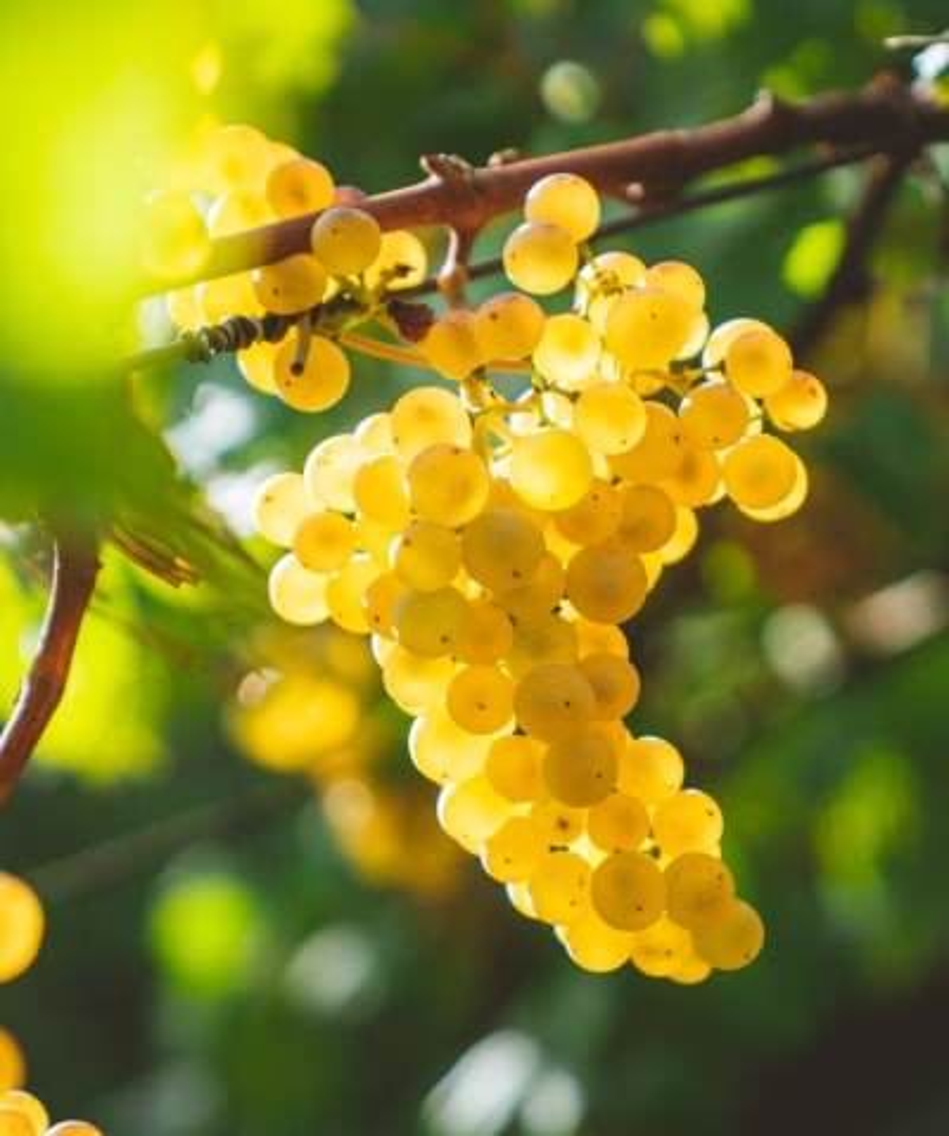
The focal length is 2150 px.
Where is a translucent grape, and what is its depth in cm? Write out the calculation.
Position in the image: (646, 328)
Edge pixels: (613, 354), (682, 302)
Size in the image = √((682 - 613)² + (354 - 302)²) = 86 px
True size ≈ 1.5 cm
Depth = focal length · true size / size in the image = 2150 · 1.5 / 86 = 37.5 cm
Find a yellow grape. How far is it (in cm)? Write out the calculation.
Position in the image: (606, 582)
Edge pixels: (572, 558), (639, 608)
Size in the image = √((639 - 572)² + (608 - 558)²) = 84 px
True size ≈ 1.4 cm
Depth = focal length · true size / size in the image = 2150 · 1.4 / 84 = 35.8 cm
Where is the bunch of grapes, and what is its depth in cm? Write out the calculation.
Position in the image: (544, 565)
Edge pixels: (530, 195), (587, 964)
Size in the image = √((587 - 530)² + (964 - 195)²) = 771 px
True size ≈ 13.6 cm
Depth = focal length · true size / size in the image = 2150 · 13.6 / 771 = 37.9 cm
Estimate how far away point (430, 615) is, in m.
0.36
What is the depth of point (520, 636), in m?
0.38
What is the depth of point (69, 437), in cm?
23.1
